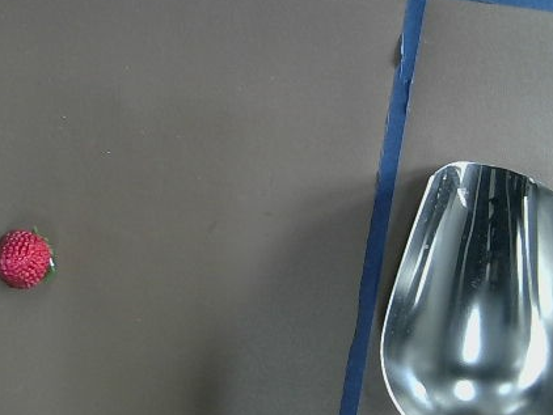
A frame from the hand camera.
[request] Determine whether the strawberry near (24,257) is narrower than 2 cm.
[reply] no
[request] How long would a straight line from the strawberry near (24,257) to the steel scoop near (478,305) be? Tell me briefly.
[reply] The distance is about 24.2 cm.
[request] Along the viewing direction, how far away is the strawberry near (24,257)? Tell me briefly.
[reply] 32.5 cm or so.
